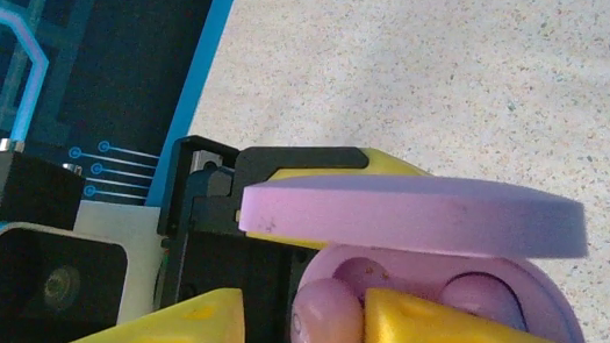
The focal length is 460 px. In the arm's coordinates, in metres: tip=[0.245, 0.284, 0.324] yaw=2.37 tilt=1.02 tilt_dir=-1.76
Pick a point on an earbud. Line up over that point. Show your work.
Earbud: at (327, 323)
Spot straight below the gripper: (308, 311)
Error right in the image ~ 0.005 m
Error up in the image ~ -0.002 m
Image right, in the arm's axes = (cos(yaw), sin(yaw)) = (cos(2.37), sin(2.37)) = (-0.717, 0.697)
Image up, in the arm's axes = (-sin(yaw), cos(yaw)) = (-0.697, -0.717)
Move = error right * image right + error up * image up = 0.005 * (-0.717, 0.697) + (-0.002) * (-0.697, -0.717) = (-0.002, 0.005) m
New position = tip + move = (0.245, 0.284) + (-0.002, 0.005) = (0.243, 0.289) m
Length of the move = sqrt((-0.002)**2 + 0.005**2) = 0.005 m
Lined up before moving (within 0.02 m)? 0.005 < 0.02, so yes
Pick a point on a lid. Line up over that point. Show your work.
Lid: at (411, 216)
Spot straight below the gripper: (308, 311)
Error right in the image ~ 0.037 m
Error up in the image ~ 0.012 m
Image right, in the arm's axes = (cos(yaw), sin(yaw)) = (cos(2.37), sin(2.37)) = (-0.717, 0.697)
Image up, in the arm's axes = (-sin(yaw), cos(yaw)) = (-0.697, -0.717)
Move = error right * image right + error up * image up = 0.037 * (-0.717, 0.697) + 0.012 * (-0.697, -0.717) = (-0.035, 0.017) m
New position = tip + move = (0.245, 0.284) + (-0.035, 0.017) = (0.210, 0.301) m
Length of the move = sqrt((-0.035)**2 + 0.017**2) = 0.039 m
Lined up before moving (within 0.02 m)? 0.039 >= 0.02, so no
